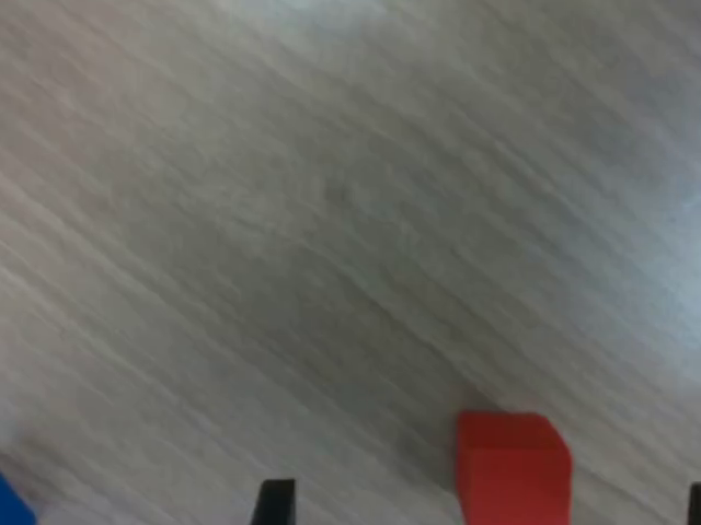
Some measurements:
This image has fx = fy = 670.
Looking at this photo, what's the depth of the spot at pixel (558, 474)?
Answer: The camera is 0.17 m from the spot at pixel (558, 474).
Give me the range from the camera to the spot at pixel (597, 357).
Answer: Its depth is about 0.19 m.
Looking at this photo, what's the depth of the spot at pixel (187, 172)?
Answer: Maybe 0.19 m.
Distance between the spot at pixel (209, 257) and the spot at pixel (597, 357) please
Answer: 0.11 m or so.
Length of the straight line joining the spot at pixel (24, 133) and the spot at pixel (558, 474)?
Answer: Close to 0.17 m.
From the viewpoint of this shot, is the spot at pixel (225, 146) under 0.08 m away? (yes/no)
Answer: no
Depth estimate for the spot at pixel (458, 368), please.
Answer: Its depth is about 0.19 m.
